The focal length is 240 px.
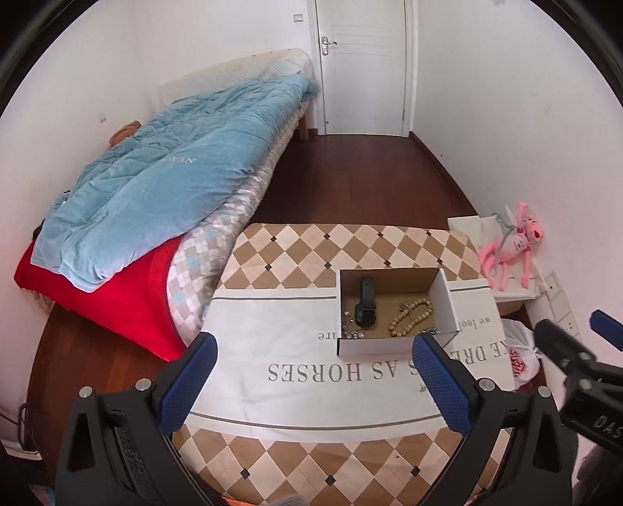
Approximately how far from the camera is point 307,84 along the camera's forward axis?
1406mm

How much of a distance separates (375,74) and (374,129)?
1.957 feet

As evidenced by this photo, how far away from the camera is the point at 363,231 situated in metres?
0.54

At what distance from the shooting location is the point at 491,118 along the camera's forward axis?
0.80 m

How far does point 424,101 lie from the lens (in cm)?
158.5

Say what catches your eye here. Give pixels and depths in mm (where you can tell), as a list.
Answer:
- white cardboard box (373,346): 323 mm
- dark watch (366,306): 360 mm
- wooden bead bracelet (412,317)
- red blanket (116,296): 458 mm

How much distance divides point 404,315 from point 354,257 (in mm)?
163

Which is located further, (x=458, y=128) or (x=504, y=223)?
(x=458, y=128)

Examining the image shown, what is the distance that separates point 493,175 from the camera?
35.81 inches

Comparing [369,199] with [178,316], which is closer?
[178,316]

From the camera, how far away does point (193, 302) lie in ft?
1.48

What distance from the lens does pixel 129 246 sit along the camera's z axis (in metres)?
0.40

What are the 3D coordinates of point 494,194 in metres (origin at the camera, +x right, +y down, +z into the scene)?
(0.937, -0.362, 0.936)

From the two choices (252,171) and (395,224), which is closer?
(252,171)

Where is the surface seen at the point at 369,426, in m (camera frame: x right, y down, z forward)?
(0.081, 0.232, 0.280)

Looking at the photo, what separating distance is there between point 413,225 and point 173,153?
1.17m

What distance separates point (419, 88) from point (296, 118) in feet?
4.30

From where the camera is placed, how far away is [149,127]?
1277 mm
